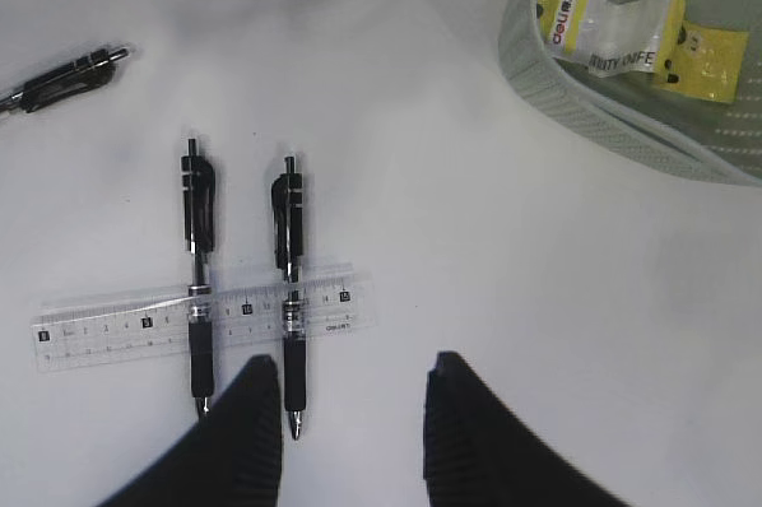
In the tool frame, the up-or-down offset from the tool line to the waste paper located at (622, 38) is thirty-four millimetres up.
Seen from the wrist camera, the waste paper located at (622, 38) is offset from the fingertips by one hundred forty-three millimetres to the right.
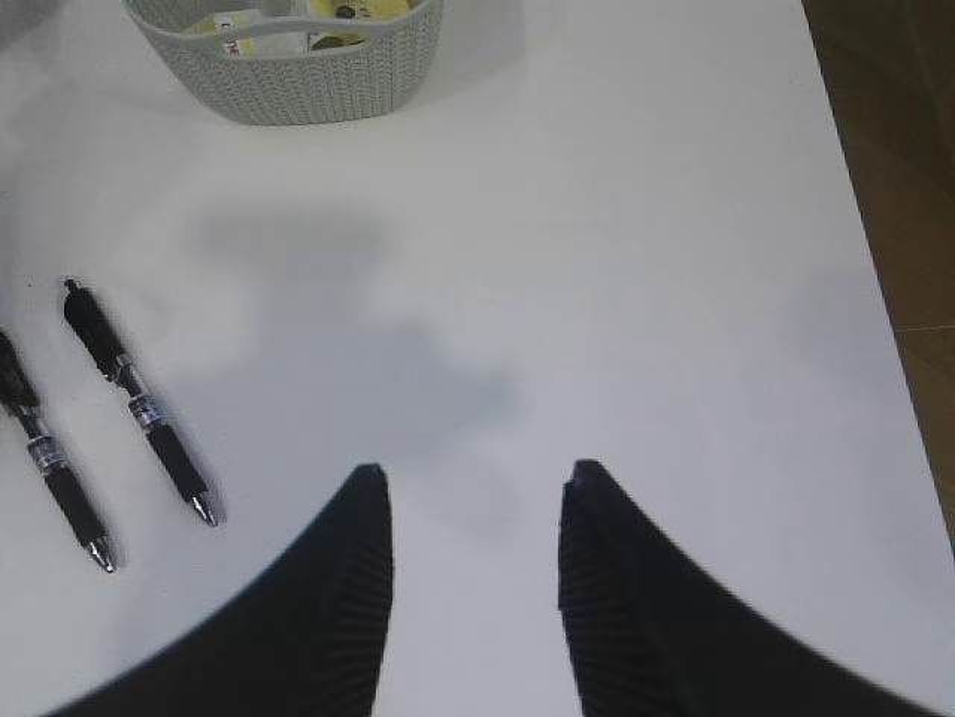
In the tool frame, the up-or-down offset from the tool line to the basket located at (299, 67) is forty-two millimetres up.
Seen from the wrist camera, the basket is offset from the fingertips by seventy-seven millimetres to the left.
